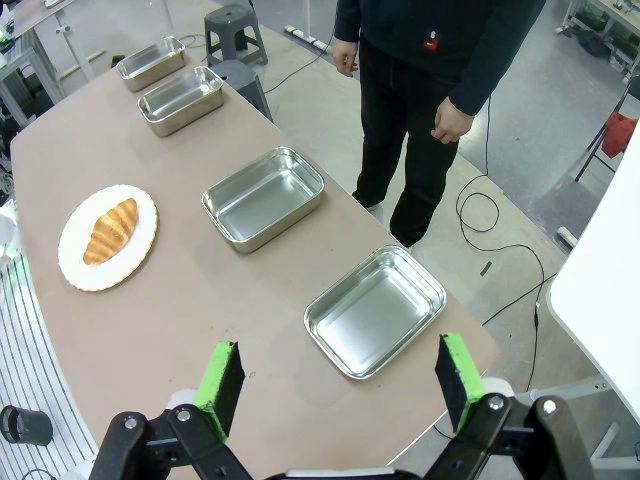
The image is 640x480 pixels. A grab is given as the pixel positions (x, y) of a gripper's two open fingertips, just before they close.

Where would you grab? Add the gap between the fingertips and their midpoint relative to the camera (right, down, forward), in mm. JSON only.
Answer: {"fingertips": [[395, 331], [411, 355]], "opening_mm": 42, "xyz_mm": [118, 138, 496]}

